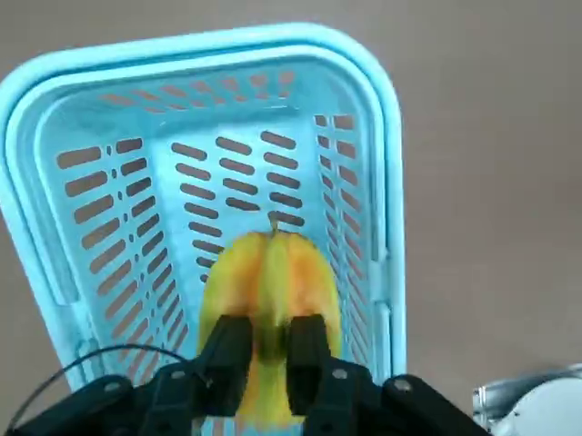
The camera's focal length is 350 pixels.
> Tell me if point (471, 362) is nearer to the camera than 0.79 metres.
yes
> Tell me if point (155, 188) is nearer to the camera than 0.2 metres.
no
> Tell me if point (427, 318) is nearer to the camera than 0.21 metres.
no
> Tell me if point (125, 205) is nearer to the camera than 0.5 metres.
yes
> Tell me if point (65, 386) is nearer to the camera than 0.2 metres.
no
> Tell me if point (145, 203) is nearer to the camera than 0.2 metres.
no
